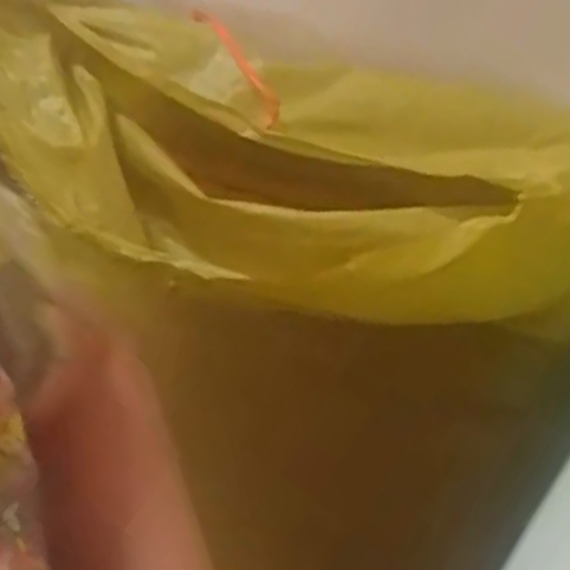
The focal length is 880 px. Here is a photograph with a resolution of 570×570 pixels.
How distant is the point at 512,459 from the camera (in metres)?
0.605

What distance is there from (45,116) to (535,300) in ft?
1.138

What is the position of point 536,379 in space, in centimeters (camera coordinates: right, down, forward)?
(16.6, 6.2, 58.1)

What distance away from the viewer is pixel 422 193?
0.541 meters

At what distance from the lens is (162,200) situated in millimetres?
626

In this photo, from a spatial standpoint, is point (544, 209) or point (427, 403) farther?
point (427, 403)

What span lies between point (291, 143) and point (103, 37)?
16.6 cm

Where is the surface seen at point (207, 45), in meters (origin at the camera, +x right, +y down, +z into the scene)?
(-0.055, -0.171, 0.638)

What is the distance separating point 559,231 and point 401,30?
1.199 feet

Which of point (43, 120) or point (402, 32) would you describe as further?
point (402, 32)

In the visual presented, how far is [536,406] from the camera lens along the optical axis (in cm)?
58.6

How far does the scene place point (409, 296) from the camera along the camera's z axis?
0.506 metres

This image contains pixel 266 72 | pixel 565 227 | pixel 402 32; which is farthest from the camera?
pixel 402 32

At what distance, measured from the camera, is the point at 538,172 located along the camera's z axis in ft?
1.743

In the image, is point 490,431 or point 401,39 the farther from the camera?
point 401,39

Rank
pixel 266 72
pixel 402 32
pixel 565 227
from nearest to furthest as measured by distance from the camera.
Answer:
pixel 565 227 → pixel 266 72 → pixel 402 32

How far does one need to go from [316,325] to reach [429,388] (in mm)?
103

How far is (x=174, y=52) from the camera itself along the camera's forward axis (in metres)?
0.644

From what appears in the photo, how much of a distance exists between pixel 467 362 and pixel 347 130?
180 mm

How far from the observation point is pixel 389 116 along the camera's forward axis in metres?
0.587

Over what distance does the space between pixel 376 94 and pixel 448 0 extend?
0.186 m

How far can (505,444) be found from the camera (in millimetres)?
606

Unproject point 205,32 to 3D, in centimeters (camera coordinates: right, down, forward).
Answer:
(-5.7, -18.0, 64.0)
